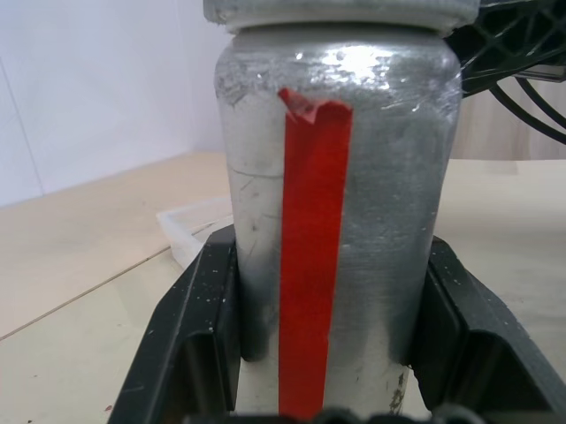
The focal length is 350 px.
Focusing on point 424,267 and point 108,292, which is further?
point 108,292

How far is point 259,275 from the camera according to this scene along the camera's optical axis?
6.6 cm

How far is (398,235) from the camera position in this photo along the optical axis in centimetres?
6.0

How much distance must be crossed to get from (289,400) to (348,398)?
1.3cm

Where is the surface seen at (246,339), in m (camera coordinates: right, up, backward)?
(-0.008, -0.028, -0.075)

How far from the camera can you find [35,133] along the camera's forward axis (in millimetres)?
570

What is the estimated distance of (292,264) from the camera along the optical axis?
0.202 feet

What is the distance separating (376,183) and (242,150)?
2.4cm

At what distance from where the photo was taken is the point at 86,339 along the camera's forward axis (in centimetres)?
22.3

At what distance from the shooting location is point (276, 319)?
68 mm

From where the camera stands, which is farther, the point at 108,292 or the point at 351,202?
the point at 108,292

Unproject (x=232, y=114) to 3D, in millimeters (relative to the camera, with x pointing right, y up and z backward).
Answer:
(-9, 18, -62)

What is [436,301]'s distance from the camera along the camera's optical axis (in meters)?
0.066

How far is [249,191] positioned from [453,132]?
0.123ft

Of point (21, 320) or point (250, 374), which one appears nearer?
point (250, 374)

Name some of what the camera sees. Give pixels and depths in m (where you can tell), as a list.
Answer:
- clear box [195,231]
- silvery jar [336,177]: 0.057 m

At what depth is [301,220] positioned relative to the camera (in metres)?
0.059
